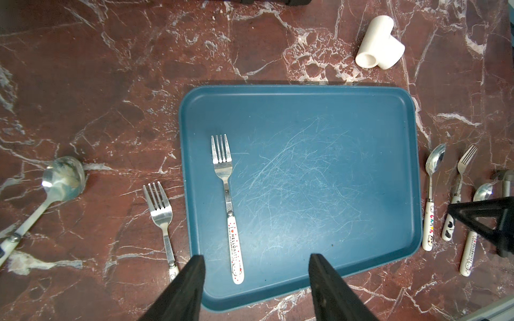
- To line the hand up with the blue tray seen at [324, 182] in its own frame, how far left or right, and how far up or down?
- Right: 4.0 in; down: 2.5 in.
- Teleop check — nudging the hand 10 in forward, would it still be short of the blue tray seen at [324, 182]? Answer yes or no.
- No.
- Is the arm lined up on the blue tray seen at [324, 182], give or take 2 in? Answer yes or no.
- No.
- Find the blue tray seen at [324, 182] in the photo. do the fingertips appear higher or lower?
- Lower.
